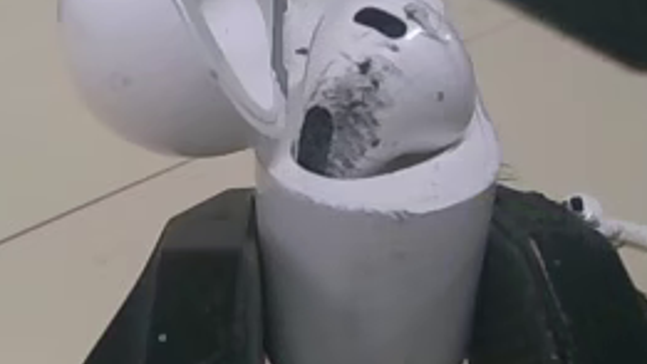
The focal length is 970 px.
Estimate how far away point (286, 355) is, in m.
0.082
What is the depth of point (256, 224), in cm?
8.1
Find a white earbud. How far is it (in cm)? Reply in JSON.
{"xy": [387, 80], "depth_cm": 7.4}
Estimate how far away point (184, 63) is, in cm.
6.9
